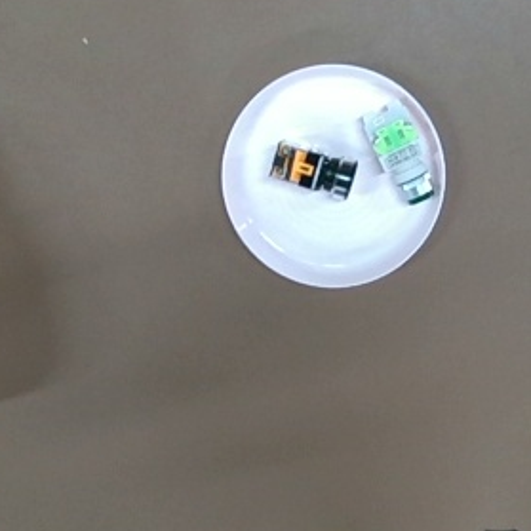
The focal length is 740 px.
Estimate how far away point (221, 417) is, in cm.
69.0
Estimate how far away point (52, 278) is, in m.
0.667
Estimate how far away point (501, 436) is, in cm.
67.3
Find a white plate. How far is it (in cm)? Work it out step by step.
Position in the image: (324, 242)
Opposite edges: (223, 176), (444, 176)
Size in pixels = 444 − 223 = 221 px
True size ≈ 18.3 cm
Distance from the camera = focal length × true size ÷ size in pixels = 740 × 18.3 ÷ 221 = 61.3 cm
